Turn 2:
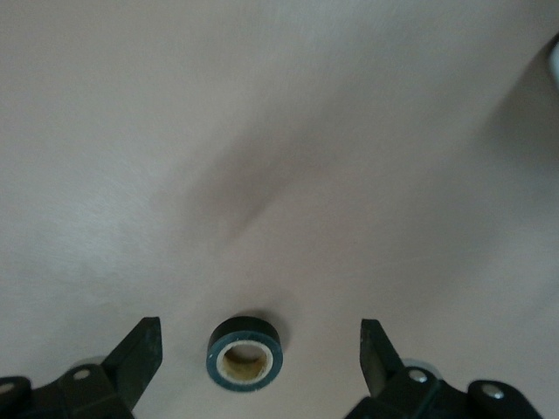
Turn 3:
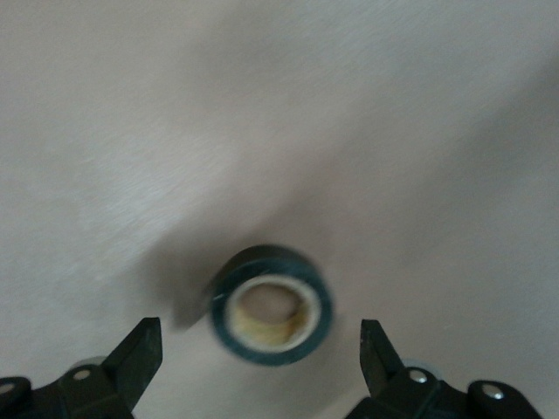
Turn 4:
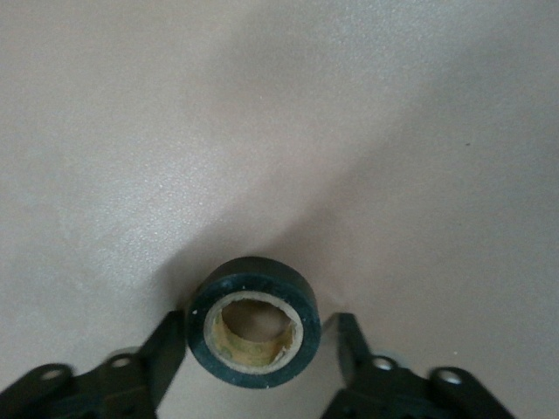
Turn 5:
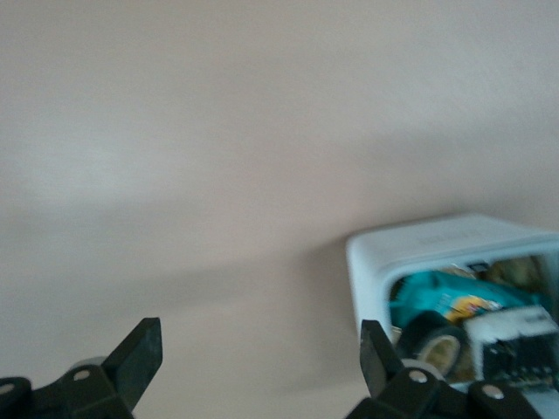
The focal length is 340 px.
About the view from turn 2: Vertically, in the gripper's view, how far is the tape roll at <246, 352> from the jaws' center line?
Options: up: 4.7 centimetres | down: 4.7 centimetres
down: 4.7 centimetres
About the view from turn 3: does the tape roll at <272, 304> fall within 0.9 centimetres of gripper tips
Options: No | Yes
No
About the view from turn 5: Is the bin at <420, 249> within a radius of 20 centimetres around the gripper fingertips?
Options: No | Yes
Yes
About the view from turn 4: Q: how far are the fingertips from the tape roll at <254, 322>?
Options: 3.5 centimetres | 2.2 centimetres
2.2 centimetres
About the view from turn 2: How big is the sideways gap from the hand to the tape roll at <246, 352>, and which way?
left: 1.6 centimetres
